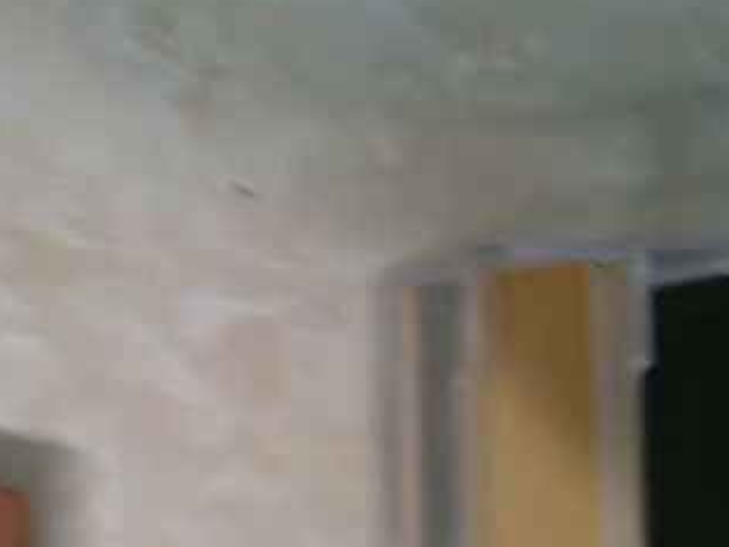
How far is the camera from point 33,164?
0.241 metres

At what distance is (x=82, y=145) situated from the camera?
0.796ft

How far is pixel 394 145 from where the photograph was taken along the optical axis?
244 mm

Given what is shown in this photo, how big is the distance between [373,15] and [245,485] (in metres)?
0.129

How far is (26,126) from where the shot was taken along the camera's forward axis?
0.797 ft

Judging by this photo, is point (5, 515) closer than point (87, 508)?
Yes

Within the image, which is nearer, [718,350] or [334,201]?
[718,350]

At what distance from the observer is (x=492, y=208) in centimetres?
24.2

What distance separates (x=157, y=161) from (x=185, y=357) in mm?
53

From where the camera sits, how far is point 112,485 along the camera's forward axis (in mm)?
229

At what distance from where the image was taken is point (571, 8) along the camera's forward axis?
0.822 ft

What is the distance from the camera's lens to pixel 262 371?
234 mm

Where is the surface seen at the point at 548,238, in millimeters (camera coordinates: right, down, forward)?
(46, -9, 241)

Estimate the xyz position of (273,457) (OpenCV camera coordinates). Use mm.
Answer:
(-23, 47, 231)

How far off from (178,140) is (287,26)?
43mm

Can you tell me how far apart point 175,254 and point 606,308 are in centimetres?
11.1

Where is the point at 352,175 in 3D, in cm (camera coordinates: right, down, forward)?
(-0.4, -2.6, 24.2)

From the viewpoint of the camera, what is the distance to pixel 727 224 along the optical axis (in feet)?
0.794

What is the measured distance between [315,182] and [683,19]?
10.5 centimetres

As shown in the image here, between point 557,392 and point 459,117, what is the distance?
8.7 centimetres
